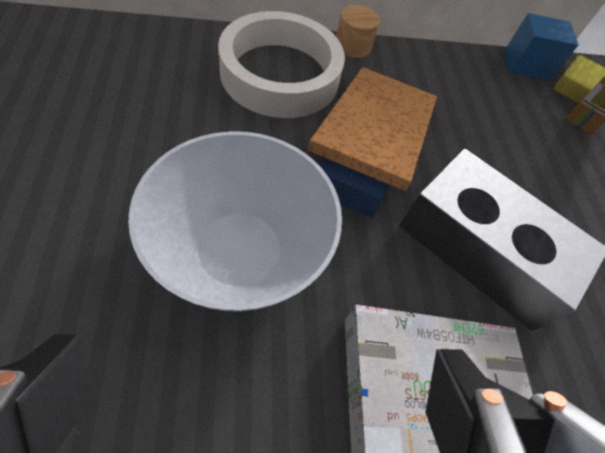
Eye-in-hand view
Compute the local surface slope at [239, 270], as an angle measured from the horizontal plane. 0 degrees
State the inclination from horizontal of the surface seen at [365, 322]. 14 degrees
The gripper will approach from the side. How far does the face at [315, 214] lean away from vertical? 31 degrees
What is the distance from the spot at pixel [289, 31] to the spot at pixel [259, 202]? 0.17 m
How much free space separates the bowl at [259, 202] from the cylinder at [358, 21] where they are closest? 0.16 m
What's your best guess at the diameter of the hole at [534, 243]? 0.03 m
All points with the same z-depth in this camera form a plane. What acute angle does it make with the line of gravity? 59 degrees
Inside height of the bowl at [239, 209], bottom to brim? 0.04 m
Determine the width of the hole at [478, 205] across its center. 0.03 m
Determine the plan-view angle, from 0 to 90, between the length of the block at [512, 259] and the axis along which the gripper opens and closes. 41 degrees
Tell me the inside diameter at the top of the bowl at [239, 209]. 0.10 m
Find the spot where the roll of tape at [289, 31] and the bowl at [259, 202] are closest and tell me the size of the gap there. 0.07 m
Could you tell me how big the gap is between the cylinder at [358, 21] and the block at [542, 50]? 0.13 m
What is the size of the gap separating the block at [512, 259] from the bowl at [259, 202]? 0.05 m
